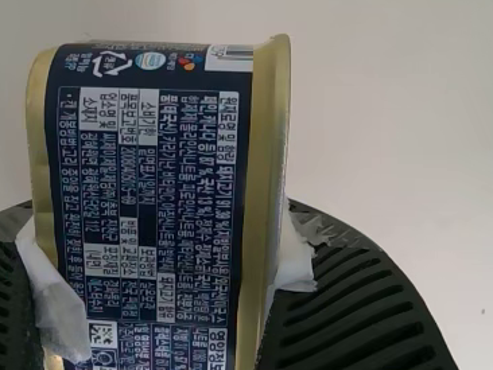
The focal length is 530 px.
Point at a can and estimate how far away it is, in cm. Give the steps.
Pixel: (159, 137)
Endpoints: (37, 236), (276, 236)
Size in the image = 276 - 37 = 239 px
Actual size ≈ 4.5 cm
Depth = focal length · actual size / size in the image = 530 · 4.5 / 239 = 10.0 cm
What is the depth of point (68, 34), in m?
0.19
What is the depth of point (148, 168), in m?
0.10
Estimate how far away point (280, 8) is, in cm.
20.8
